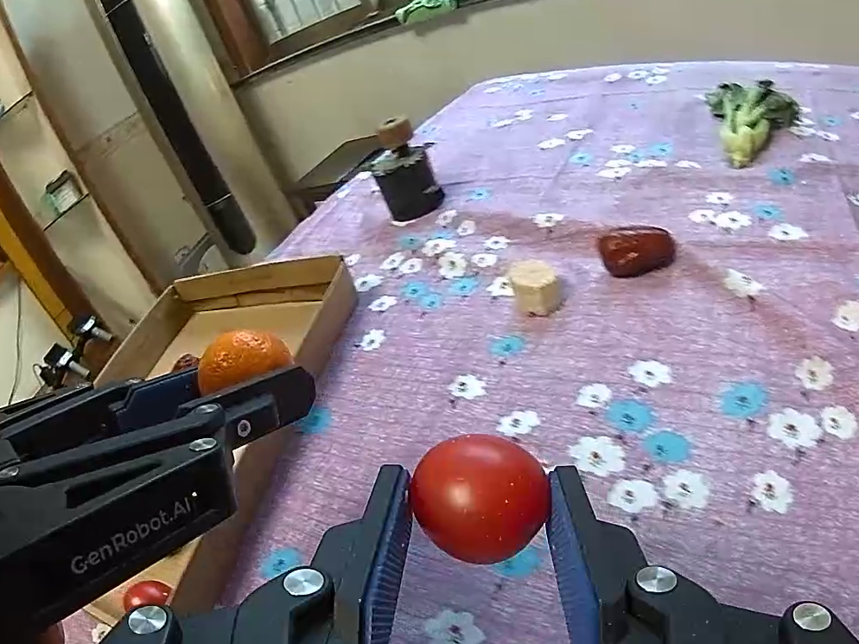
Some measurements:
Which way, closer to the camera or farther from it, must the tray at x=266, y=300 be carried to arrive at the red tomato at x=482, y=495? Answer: Closer.
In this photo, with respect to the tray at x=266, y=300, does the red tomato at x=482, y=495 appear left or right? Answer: Right.
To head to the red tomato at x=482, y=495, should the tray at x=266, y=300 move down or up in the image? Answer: Down.
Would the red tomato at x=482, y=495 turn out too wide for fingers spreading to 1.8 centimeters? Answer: Yes.
